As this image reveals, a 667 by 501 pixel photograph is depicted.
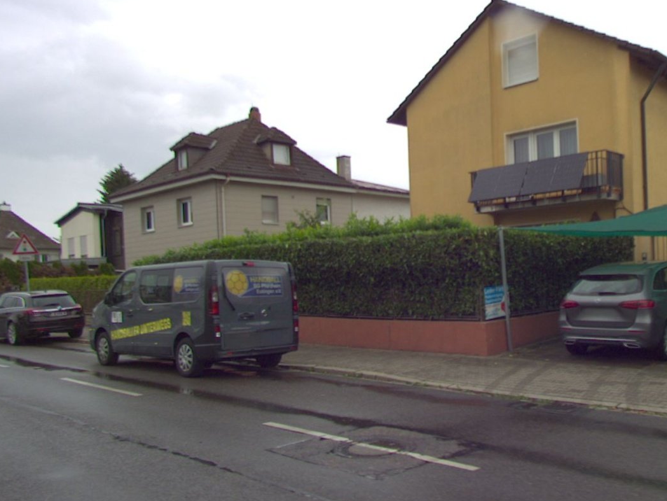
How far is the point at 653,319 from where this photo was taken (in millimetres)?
9158

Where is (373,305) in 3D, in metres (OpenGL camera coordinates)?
(0.88, -1.15, -13.70)

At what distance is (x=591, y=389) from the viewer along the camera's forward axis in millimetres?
8141

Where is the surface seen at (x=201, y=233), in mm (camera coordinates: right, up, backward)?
(-5988, 705, -30567)

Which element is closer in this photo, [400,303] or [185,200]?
[400,303]

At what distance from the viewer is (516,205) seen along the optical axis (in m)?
18.9

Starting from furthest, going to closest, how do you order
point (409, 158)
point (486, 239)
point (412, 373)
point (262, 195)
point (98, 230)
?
point (98, 230), point (262, 195), point (409, 158), point (486, 239), point (412, 373)

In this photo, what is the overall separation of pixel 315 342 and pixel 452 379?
17.8 ft

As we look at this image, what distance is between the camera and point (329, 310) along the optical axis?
1473 cm

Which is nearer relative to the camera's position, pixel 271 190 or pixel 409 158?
pixel 409 158

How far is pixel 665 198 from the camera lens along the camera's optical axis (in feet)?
56.6

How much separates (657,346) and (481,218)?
33.4 ft

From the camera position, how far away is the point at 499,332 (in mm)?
11456

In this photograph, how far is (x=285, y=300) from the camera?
11.6 metres

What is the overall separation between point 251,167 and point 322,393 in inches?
734

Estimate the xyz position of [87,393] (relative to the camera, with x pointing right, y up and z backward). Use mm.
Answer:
(-3668, -2115, -10109)

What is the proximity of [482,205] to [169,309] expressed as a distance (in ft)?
36.2

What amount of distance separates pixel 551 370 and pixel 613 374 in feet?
3.26

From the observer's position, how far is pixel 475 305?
457 inches

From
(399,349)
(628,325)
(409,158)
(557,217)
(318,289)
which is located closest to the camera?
(628,325)

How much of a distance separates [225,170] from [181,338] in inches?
761

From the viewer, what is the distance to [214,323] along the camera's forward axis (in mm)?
10658

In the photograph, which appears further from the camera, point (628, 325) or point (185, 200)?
point (185, 200)
